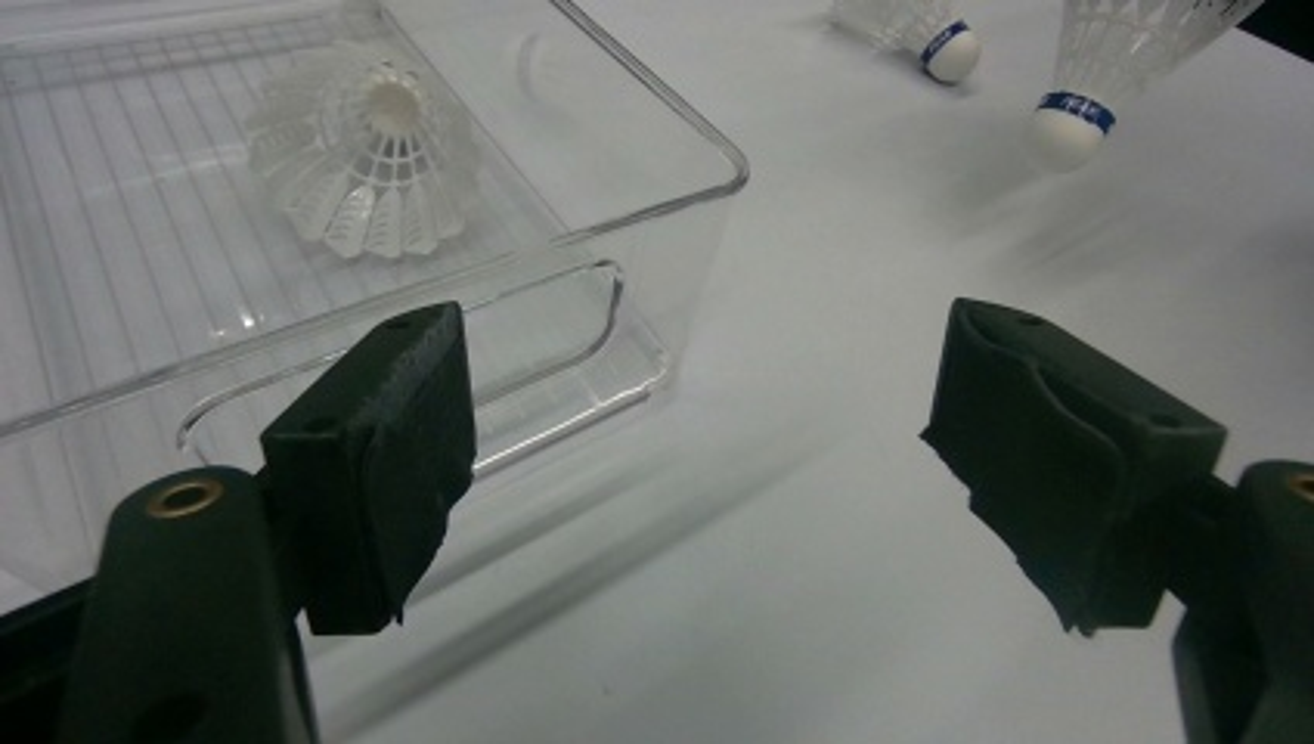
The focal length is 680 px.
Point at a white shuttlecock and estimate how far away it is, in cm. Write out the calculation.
Pixel: (357, 128)
Opposite edges: (249, 148), (472, 148)
Apparent size = 472 - 249 = 223 px
True size ≈ 7.2 cm
Distance from the camera = focal length × true size / apparent size = 680 × 7.2 / 223 = 22.0 cm
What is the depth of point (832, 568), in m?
0.178
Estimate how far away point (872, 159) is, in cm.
30.3
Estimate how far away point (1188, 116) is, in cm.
38.5
